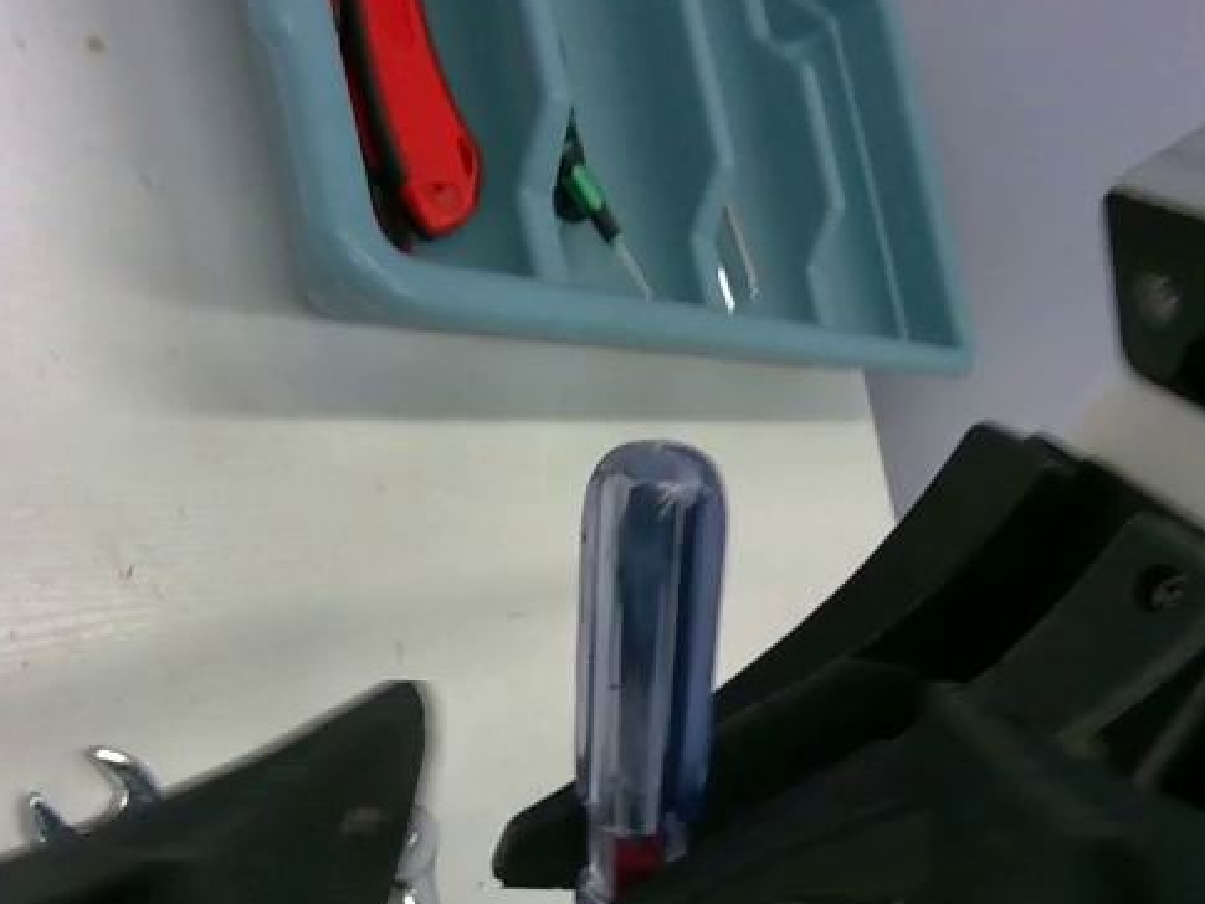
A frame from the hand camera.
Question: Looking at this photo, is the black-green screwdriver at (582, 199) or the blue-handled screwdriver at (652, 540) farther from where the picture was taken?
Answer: Between the black-green screwdriver at (582, 199) and the blue-handled screwdriver at (652, 540), the more distant from the lens is the black-green screwdriver.

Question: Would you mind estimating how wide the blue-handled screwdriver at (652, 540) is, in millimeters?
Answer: From the image, the width of the blue-handled screwdriver at (652, 540) is estimated at 20 millimeters.

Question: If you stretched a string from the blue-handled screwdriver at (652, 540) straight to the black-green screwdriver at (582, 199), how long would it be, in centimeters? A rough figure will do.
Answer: In the real scene, the blue-handled screwdriver at (652, 540) and the black-green screwdriver at (582, 199) are separated by 38 centimeters, point to point.

